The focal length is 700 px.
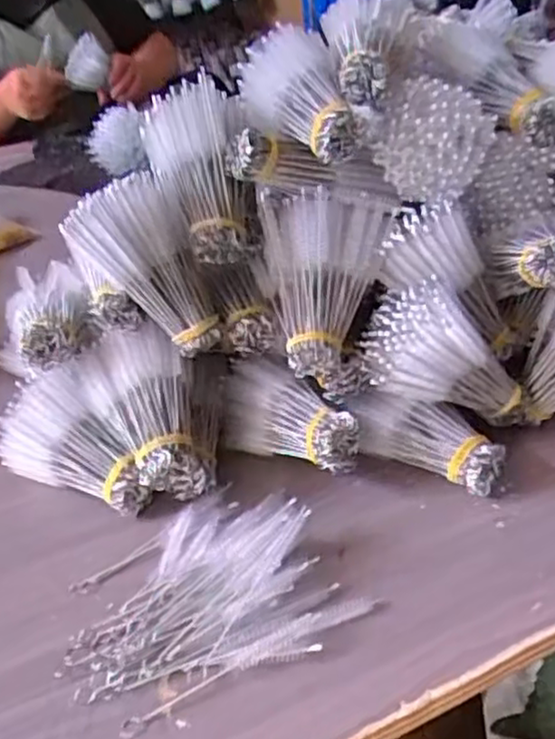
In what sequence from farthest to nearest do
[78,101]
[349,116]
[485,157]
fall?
1. [78,101]
2. [485,157]
3. [349,116]

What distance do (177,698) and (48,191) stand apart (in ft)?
2.831

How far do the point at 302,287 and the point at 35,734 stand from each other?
295 mm

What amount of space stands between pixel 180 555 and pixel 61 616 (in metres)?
0.078

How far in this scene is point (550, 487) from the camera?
46.5 cm

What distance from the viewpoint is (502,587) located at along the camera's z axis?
40.6 cm

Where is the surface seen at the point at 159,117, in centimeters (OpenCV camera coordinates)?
(-8.0, -17.2, 48.0)

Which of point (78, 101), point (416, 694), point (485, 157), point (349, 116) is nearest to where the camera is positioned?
point (416, 694)

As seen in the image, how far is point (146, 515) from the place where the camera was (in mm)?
486

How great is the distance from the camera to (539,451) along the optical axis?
49.4 cm

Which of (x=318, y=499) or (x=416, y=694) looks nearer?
(x=416, y=694)

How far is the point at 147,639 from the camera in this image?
0.395 m

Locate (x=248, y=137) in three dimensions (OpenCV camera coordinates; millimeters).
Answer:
(-18, -148, 450)

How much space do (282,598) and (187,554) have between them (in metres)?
0.069

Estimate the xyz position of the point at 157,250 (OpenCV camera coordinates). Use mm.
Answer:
(-76, -76, 447)

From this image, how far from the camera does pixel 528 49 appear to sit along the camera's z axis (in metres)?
0.513

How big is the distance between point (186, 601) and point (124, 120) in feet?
2.704

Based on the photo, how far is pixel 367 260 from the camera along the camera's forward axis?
46.4 cm

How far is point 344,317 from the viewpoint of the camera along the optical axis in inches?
18.82

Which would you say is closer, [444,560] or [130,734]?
[130,734]

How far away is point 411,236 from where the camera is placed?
1.486 ft

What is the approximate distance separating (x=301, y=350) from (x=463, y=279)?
118mm
